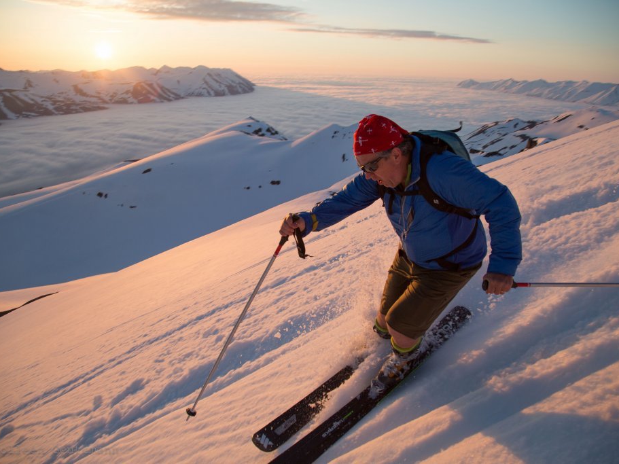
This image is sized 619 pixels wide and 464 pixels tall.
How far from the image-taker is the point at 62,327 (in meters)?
9.49

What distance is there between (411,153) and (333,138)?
251 feet

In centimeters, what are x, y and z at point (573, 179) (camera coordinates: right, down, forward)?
(417, -82, 495)

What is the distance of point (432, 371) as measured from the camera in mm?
2938

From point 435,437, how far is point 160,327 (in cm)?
554

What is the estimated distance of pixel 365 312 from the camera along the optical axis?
3.98 metres

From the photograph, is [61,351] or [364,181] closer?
[364,181]

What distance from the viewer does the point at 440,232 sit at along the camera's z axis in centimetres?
254

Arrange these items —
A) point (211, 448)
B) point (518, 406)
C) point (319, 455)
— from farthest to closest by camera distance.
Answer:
1. point (211, 448)
2. point (319, 455)
3. point (518, 406)

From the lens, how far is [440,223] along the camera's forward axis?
2.51 m

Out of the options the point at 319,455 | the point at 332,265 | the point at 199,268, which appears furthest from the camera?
the point at 199,268

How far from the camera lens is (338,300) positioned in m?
4.69

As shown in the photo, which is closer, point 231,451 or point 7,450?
point 231,451

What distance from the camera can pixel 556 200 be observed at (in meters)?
4.47

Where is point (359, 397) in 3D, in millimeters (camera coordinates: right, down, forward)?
(479, 1558, 3021)

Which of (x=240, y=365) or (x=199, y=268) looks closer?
(x=240, y=365)

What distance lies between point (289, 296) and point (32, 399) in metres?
4.90

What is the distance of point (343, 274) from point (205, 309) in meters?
2.82

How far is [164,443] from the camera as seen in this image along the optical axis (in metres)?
3.60

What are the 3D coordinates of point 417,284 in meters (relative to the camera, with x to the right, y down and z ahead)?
(0.93, 0.45, 2.74)

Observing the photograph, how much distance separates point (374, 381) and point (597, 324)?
1890mm

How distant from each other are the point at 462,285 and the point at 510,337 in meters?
0.63

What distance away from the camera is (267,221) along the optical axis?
66.1 feet
